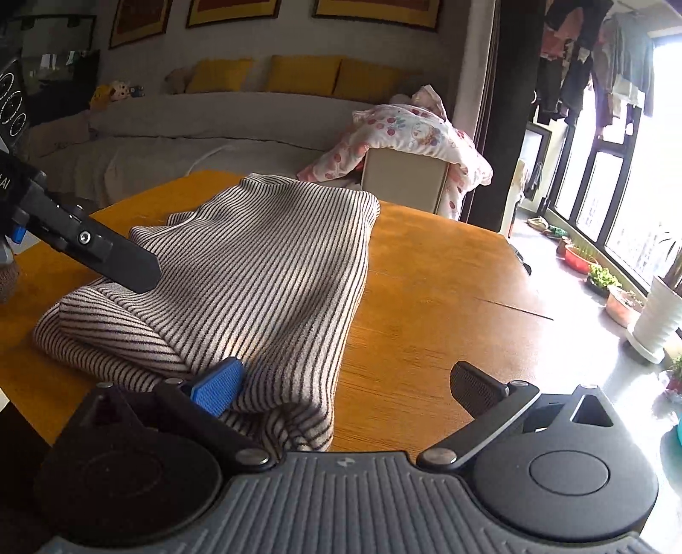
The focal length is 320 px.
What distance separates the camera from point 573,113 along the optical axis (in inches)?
69.68

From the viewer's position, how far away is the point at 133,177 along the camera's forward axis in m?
1.043

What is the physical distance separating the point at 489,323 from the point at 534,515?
25.0cm

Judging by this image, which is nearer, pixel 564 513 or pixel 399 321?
pixel 564 513

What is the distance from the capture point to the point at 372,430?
0.510 ft

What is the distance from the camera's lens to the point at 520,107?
3.493 ft

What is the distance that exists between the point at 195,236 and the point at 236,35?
1966 mm

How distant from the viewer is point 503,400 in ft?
0.254

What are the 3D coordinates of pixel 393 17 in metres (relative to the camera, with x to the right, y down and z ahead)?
(0.271, -1.386, 1.257)

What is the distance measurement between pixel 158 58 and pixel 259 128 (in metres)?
1.171

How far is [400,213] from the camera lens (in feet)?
1.633

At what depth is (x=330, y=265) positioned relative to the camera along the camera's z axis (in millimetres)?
231

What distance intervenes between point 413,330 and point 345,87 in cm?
156.7

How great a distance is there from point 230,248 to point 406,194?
0.748m

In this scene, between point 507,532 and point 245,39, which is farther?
point 245,39

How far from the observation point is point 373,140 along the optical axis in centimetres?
79.4

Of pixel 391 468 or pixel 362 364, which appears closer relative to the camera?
pixel 391 468

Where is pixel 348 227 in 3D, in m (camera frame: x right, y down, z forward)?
(0.007, -0.043, 0.277)

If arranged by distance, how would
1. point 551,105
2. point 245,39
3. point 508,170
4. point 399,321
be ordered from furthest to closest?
1. point 551,105
2. point 245,39
3. point 508,170
4. point 399,321

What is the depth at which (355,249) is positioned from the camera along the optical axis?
25.2cm

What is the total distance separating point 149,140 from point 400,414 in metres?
1.850

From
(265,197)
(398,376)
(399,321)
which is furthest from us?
(265,197)

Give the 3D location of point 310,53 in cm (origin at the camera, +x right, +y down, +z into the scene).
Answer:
(-17.5, -124.7, 145.1)
